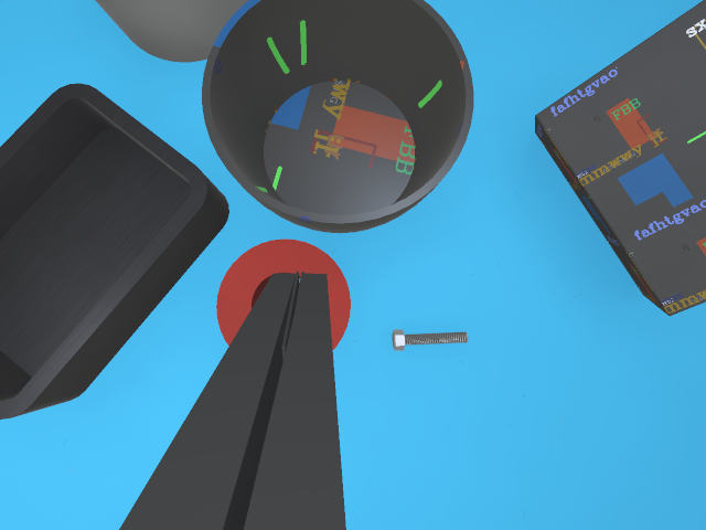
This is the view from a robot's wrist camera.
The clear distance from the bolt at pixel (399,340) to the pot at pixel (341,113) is 0.055 m.
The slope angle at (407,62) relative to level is 79°.
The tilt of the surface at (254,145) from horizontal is 73°.
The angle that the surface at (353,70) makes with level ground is 72°.
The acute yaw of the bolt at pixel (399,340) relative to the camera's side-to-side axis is 2°.
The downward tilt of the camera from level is 82°.
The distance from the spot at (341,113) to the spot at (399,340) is 0.131 m.
